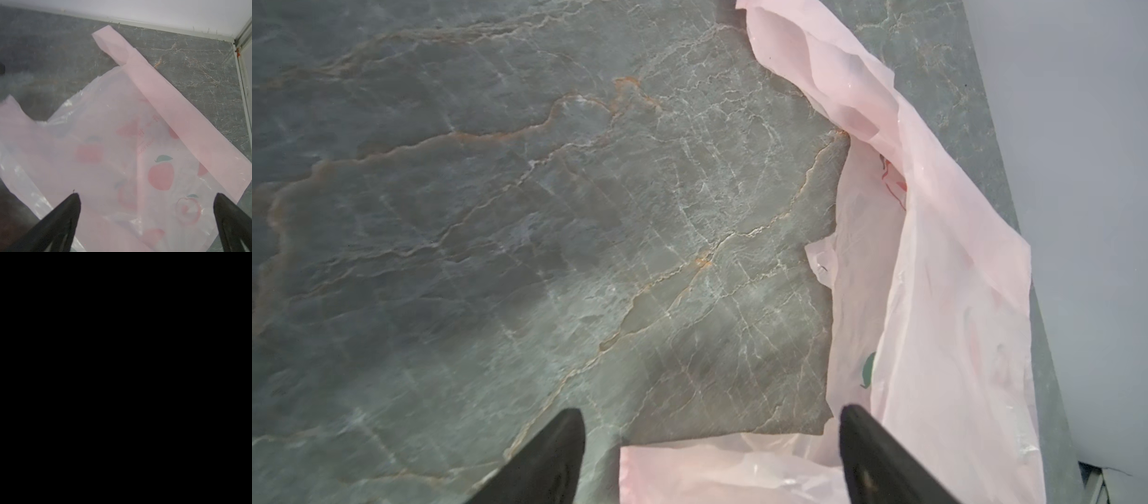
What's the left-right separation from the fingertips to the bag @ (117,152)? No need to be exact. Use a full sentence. Measured sideways from the fingers, the position of the bag @ (117,152) is 58mm to the left.
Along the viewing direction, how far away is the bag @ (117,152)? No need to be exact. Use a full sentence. The depth of the bag @ (117,152) is 289mm.
